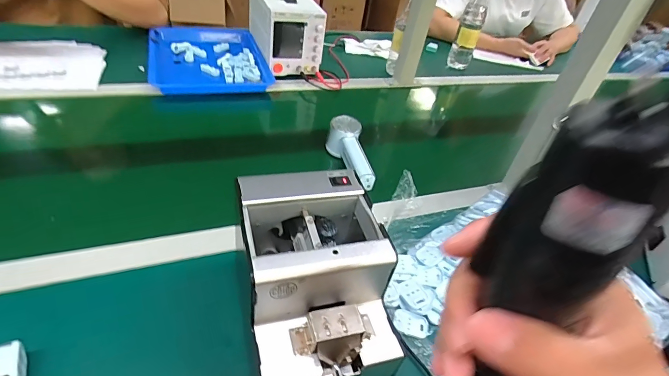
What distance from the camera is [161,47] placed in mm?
987

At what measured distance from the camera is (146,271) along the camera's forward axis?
0.475 m

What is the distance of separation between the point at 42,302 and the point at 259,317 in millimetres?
273

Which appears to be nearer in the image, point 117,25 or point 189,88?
point 189,88

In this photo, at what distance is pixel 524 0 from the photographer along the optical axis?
152.8 centimetres

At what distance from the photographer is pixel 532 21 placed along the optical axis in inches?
59.49

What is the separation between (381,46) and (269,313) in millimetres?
1088

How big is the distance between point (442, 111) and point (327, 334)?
105.9 cm

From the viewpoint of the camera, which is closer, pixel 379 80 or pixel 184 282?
pixel 184 282

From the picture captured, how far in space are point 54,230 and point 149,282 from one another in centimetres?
64.9

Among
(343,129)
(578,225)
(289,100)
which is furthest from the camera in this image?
(289,100)

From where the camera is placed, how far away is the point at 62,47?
87.9 centimetres

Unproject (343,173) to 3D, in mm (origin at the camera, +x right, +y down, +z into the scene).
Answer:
(10, -15, 397)

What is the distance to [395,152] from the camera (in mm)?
1141

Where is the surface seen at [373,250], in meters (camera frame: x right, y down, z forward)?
(0.034, 0.054, 0.325)

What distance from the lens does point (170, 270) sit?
0.484m

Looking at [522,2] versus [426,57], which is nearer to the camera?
[426,57]

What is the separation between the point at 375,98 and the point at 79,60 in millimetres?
729

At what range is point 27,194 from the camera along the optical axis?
0.894 meters

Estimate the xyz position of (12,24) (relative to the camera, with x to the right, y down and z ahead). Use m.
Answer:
(-0.847, -0.430, 0.997)

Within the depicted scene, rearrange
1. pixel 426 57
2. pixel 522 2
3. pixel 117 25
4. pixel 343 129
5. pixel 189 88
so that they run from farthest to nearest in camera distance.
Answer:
pixel 522 2 > pixel 426 57 > pixel 117 25 > pixel 189 88 > pixel 343 129

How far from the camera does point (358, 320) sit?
1.048ft

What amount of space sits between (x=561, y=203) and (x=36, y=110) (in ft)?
3.863
